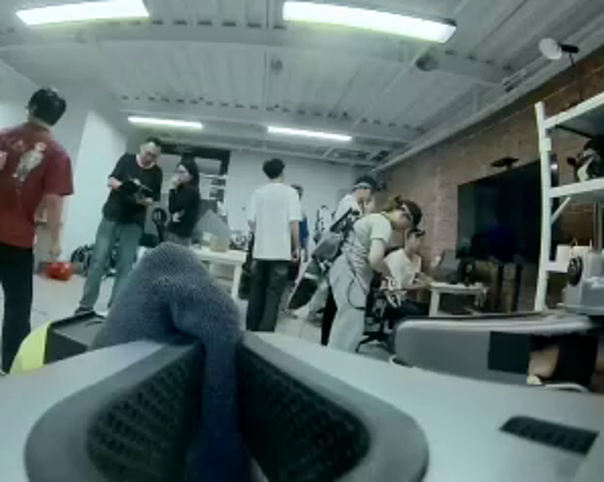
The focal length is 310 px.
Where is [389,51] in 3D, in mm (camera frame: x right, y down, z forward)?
(968, -1828, 2796)

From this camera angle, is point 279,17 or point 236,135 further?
point 236,135

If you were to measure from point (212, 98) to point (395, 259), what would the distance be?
348.3 centimetres

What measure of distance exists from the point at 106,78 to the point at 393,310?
193.62 inches

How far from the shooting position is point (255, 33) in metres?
2.559

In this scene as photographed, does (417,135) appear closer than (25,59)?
No

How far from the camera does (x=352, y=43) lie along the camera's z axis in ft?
8.956

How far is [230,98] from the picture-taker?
14.146 ft

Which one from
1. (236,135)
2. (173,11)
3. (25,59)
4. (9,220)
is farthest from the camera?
(236,135)

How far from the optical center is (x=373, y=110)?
4632 mm

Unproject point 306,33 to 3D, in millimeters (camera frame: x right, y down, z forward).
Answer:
(136, -2003, 2648)

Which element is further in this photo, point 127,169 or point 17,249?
point 127,169

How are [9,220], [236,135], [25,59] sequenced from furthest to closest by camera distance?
[236,135]
[25,59]
[9,220]

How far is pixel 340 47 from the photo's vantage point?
2715 millimetres

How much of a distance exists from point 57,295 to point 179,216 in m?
1.751

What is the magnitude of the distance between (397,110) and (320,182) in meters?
1.827

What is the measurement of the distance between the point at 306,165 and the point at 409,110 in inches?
79.46

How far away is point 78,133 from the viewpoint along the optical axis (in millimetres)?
3366

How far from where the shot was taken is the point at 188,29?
242.8cm

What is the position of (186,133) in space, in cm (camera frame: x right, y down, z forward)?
(-196.2, -185.9, 484.0)

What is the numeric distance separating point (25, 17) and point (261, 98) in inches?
131.20

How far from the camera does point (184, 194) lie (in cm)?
260.8

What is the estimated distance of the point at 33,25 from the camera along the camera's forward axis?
6.630 ft
